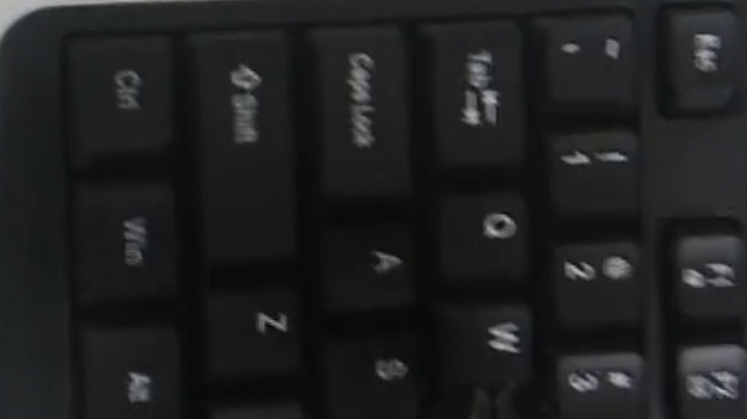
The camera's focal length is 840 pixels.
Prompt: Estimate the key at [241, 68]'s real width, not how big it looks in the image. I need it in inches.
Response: About 0.6 in, judging by the image.

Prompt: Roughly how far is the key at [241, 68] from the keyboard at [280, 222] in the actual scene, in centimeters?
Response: 2.6 cm

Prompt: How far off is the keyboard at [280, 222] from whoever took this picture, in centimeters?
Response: Around 13.8 cm.

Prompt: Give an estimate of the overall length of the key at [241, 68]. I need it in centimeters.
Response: Estimated 3.8 cm.

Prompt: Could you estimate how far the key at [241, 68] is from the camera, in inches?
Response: 5.4 in, roughly.

